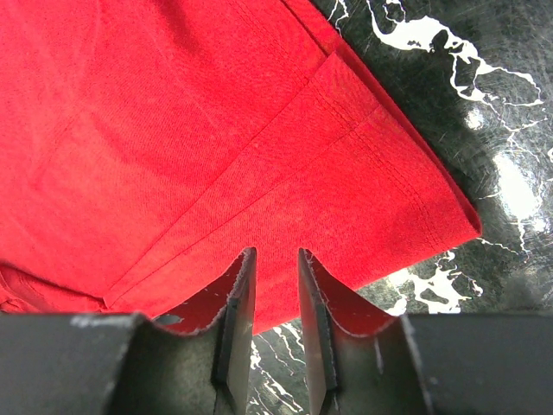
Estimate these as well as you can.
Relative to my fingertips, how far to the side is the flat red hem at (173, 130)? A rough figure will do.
left by 8 cm
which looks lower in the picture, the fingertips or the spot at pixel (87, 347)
the spot at pixel (87, 347)
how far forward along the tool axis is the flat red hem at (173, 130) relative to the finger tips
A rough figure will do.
around 13 cm
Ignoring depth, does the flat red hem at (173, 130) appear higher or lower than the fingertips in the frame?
higher
